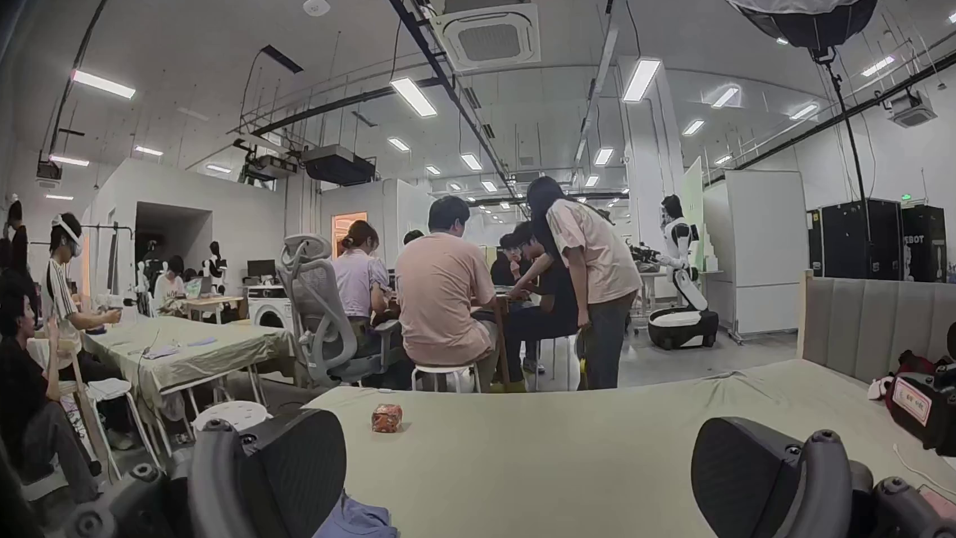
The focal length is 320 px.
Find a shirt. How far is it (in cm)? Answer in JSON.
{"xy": [440, 271], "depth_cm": 145.1}
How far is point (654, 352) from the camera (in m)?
2.924
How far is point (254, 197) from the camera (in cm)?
496.2
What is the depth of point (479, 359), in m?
1.573
